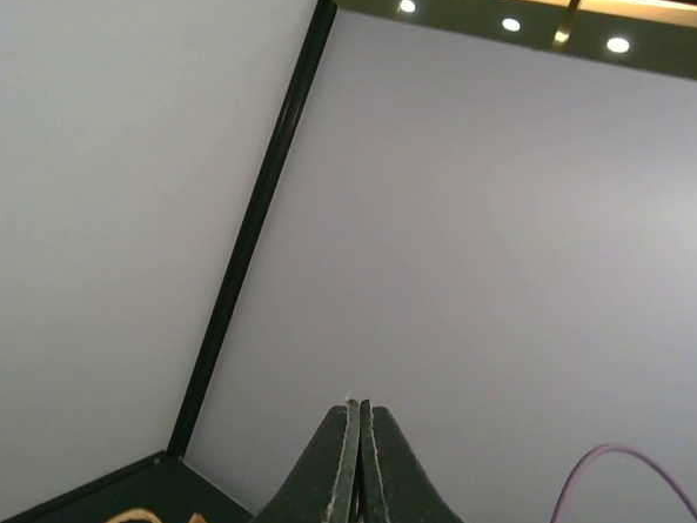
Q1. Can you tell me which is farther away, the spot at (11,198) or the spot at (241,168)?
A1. spot at (241,168)

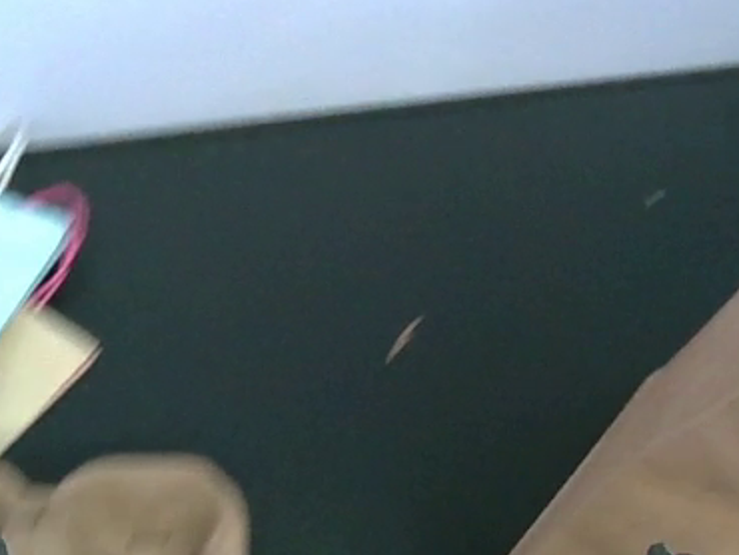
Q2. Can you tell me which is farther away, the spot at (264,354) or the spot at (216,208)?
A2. spot at (216,208)

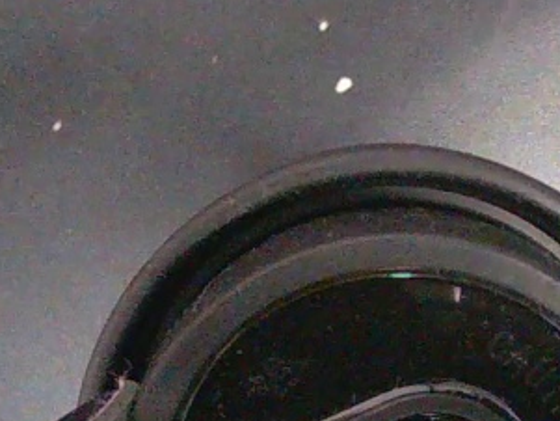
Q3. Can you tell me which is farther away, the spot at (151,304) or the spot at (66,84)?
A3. spot at (66,84)

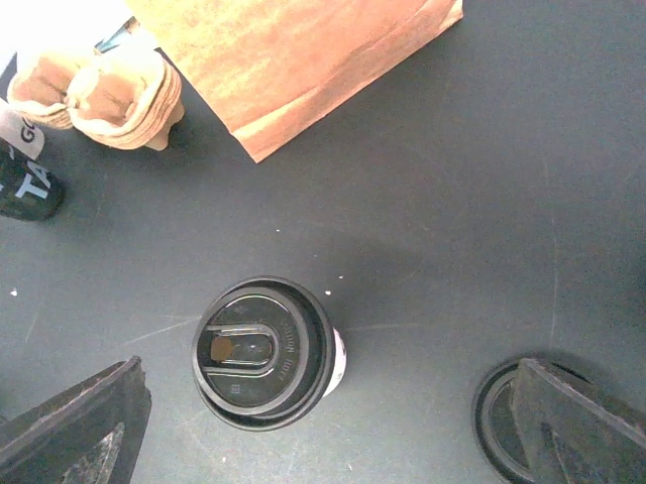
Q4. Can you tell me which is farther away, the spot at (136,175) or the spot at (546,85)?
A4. spot at (136,175)

